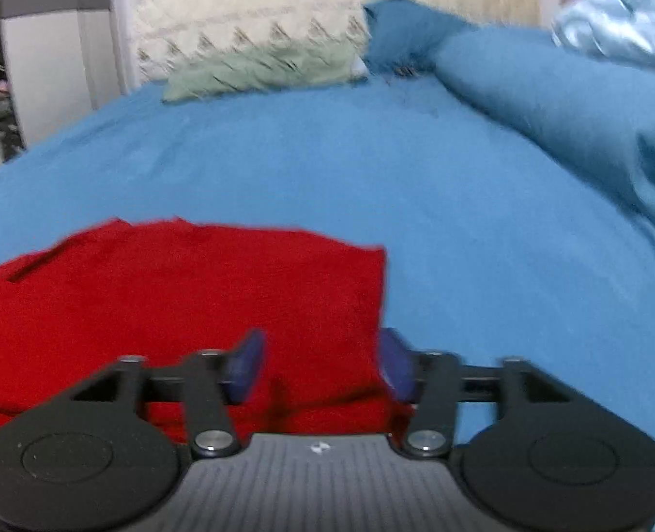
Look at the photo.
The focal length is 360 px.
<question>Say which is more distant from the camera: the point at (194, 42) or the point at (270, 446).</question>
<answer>The point at (194, 42).</answer>
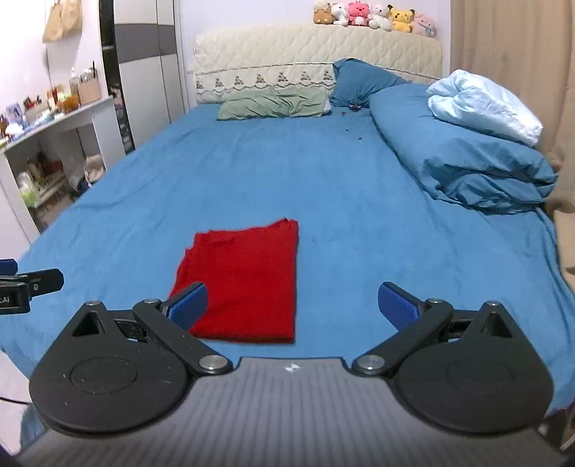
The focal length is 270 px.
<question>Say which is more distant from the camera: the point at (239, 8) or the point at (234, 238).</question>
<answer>The point at (239, 8).</answer>
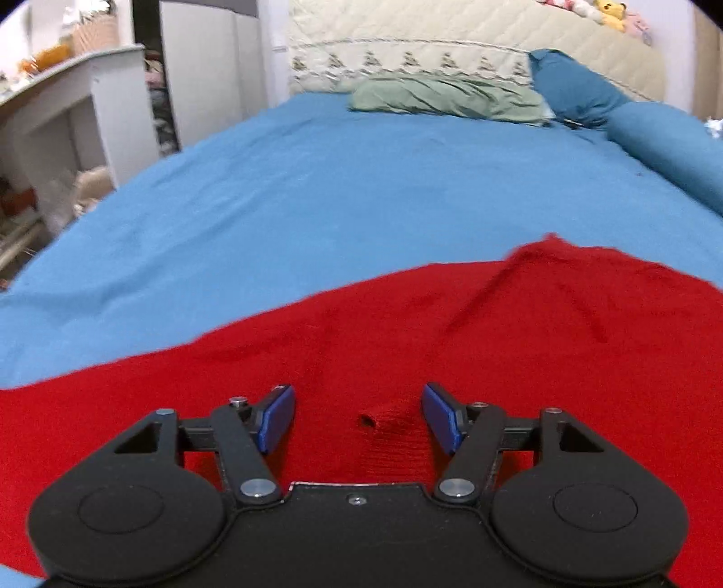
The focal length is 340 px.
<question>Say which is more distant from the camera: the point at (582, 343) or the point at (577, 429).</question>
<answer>The point at (582, 343).</answer>
